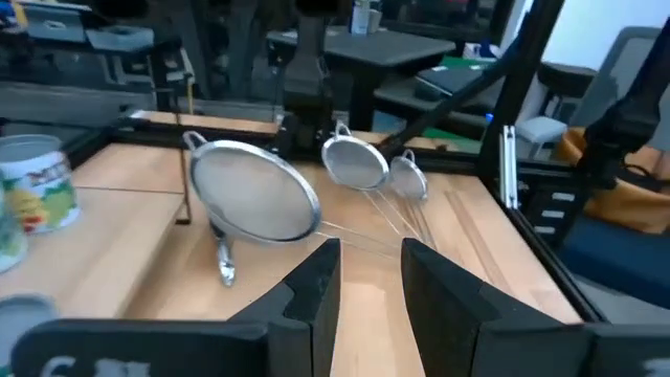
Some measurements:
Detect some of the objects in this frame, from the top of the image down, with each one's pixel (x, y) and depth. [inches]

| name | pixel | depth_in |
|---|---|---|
| gray office chair | [631, 46] | 43.8 |
| black table | [154, 53] | 71.9 |
| black table | [370, 59] | 35.8 |
| black table | [397, 97] | 35.2 |
| wooden board | [202, 120] | 29.3 |
| white stool | [538, 131] | 44.2 |
| metal mesh strainer | [349, 160] | 23.3 |
| metal mesh strainer | [406, 179] | 23.0 |
| tin can | [38, 186] | 12.8 |
| metal mesh strainer | [246, 190] | 17.9 |
| brown leather bag | [633, 206] | 42.9 |
| wooden board | [459, 218] | 21.7 |
| tin can | [14, 246] | 12.0 |
| wooden board | [93, 266] | 12.6 |

